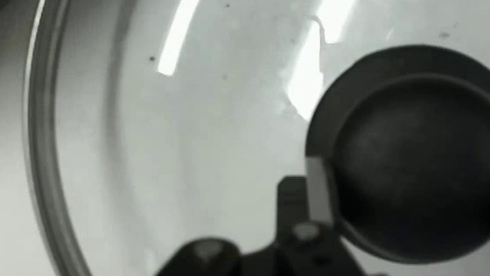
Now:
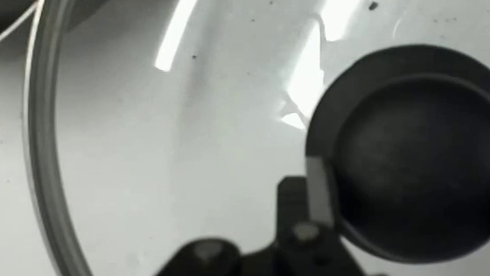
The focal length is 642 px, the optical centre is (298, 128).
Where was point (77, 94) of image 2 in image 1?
[3, 114]
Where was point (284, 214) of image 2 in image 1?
on the gripper
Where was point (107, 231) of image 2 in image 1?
out of view
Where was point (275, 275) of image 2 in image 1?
on the gripper
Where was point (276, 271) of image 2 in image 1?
on the gripper
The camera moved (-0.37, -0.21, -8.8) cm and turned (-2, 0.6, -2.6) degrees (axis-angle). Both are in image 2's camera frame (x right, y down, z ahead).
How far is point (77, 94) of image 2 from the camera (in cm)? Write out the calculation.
In image 1: (3, 114)
Lens distortion: small
With the camera's turn undone = (3, 114) rotated by (2, -0.6, 2.6) degrees = (-4, 78)
Disparity in x = -4 − 77 = -81 px
Pixels from centre = -4 − 298 = -302 px
Depth = (focal length × move right − pixels from centre × move ahead) / disparity = (642 × (-0.37) − (-302) × (-8.8)) / (-81) = (-237.54 − 2657.6) / (-81) = -2895.14 / (-81) = 35.7 cm
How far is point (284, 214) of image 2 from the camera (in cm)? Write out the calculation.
In image 1: it moves with the camera, so can't triangulate
Depth ≈ 14.3 cm
